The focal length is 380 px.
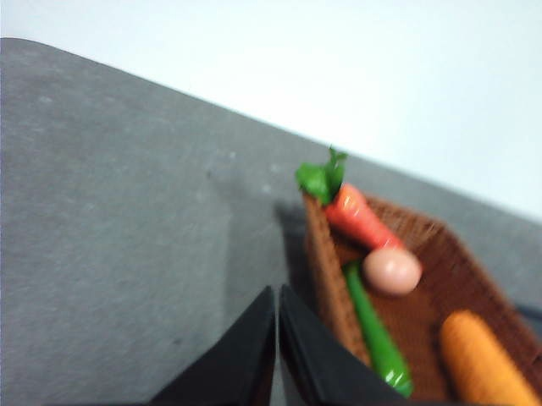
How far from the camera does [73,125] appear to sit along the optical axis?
1.513 feet

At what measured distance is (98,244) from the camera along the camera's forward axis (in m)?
0.31

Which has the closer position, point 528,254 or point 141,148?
point 141,148

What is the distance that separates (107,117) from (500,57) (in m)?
0.72

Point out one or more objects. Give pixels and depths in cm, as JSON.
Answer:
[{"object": "brown wicker basket", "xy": [320, 262], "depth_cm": 30.7}, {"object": "red-orange carrot", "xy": [360, 216], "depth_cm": 39.7}, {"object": "corn", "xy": [483, 359], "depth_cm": 29.8}, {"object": "long green vegetable", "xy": [377, 334], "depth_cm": 28.0}]

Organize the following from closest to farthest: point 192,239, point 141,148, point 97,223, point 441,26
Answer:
1. point 97,223
2. point 192,239
3. point 141,148
4. point 441,26

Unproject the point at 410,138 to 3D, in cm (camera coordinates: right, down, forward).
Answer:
(28.4, -14.0, 82.6)

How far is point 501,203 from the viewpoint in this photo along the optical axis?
93.3cm

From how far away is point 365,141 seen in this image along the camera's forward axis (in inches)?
32.40

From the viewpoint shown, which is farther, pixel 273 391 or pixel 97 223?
pixel 97 223

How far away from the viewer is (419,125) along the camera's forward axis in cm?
81.2

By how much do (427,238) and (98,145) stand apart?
40.3 centimetres

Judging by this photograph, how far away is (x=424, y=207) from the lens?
710 mm

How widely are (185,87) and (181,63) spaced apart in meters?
0.04

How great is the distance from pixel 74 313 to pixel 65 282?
29 millimetres

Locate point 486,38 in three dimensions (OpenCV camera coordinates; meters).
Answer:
(0.392, -0.310, 0.724)

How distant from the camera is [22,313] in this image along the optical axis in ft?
0.78

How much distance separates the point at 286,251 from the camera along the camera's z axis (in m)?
0.41
